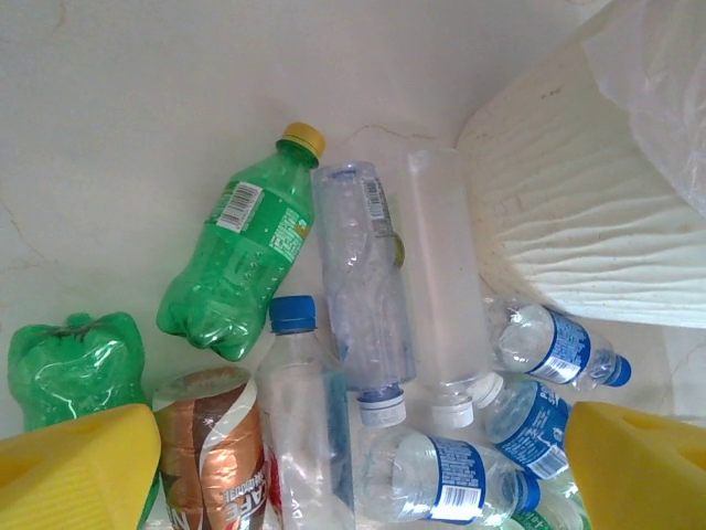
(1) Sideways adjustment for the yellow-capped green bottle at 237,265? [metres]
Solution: left: 0.070
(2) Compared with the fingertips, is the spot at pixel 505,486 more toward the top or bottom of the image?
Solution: bottom
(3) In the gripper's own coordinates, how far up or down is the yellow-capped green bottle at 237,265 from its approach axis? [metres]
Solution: down: 0.038
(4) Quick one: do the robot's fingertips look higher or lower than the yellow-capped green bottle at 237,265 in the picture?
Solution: lower
